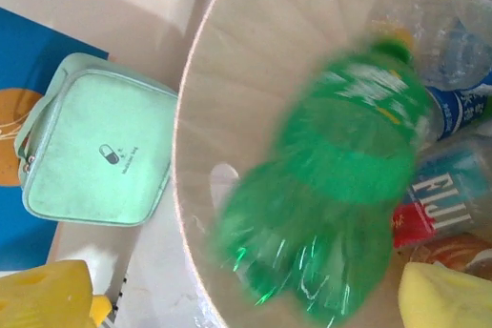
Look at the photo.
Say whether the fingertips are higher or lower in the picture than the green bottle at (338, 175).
lower
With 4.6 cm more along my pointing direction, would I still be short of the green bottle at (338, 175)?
yes
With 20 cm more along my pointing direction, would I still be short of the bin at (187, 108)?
no
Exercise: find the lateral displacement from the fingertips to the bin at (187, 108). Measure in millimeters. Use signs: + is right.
-34
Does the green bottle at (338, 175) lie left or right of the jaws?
right
